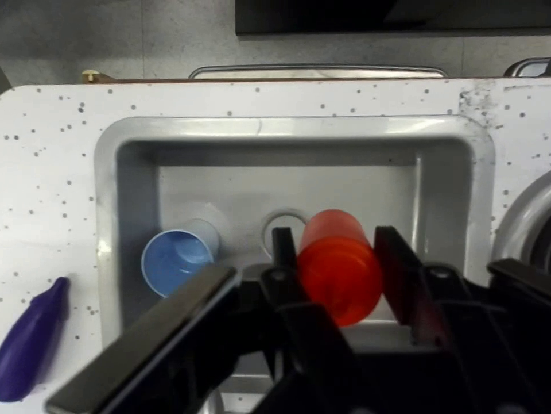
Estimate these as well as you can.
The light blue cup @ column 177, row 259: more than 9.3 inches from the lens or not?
yep
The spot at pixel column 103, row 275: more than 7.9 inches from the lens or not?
yep
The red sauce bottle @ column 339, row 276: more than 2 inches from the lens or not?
yep
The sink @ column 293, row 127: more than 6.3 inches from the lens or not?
yep
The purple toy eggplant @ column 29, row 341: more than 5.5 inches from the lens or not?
yep
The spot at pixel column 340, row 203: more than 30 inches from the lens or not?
nope
